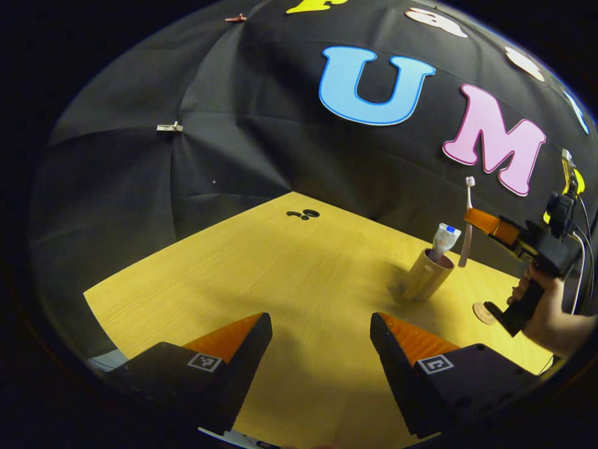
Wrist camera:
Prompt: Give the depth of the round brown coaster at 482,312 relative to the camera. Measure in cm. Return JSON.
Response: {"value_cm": 26.7}

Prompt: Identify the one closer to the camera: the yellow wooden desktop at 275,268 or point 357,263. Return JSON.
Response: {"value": "yellow wooden desktop at 275,268"}

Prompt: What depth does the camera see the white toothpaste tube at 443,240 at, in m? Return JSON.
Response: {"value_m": 0.307}

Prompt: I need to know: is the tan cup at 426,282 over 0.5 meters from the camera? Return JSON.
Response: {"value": false}

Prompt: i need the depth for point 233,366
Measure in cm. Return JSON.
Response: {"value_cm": 7.0}

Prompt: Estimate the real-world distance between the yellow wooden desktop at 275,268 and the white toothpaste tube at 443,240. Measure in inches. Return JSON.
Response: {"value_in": 12.8}

